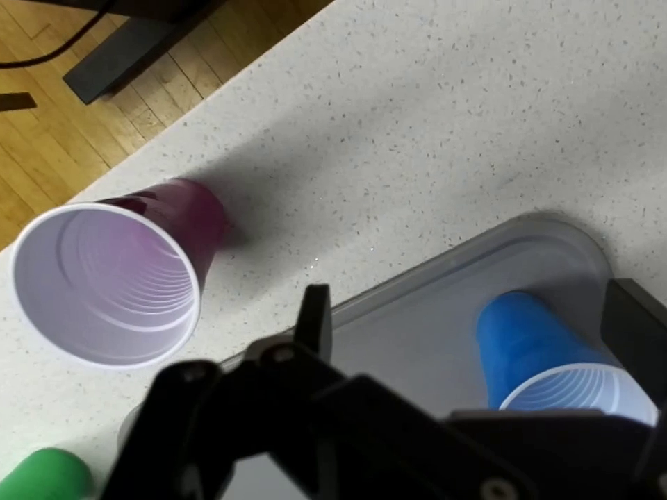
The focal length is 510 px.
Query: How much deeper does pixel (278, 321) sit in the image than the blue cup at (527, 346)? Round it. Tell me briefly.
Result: The front-to-back separation from the blue cup at (527, 346) back to pixel (278, 321) is 10 cm.
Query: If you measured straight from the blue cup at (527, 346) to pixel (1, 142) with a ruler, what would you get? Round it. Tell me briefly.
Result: The blue cup at (527, 346) and pixel (1, 142) are 137 cm apart.
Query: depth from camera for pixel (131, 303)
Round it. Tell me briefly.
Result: The camera sees pixel (131, 303) at a depth of 32 cm.
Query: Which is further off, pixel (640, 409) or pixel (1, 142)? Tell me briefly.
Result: Between pixel (640, 409) and pixel (1, 142), the one lying at greater depth is pixel (1, 142).
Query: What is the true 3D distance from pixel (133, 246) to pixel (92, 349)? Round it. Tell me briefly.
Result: The 3D distance between pixel (133, 246) and pixel (92, 349) comes to 9 cm.
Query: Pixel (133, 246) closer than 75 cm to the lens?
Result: yep
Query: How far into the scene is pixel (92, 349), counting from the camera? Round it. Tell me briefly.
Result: Relative to the camera, pixel (92, 349) sits at a depth of 28 cm.
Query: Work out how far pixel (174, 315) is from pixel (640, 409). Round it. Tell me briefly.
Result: Measured point to point, pixel (174, 315) and pixel (640, 409) are 29 cm apart.
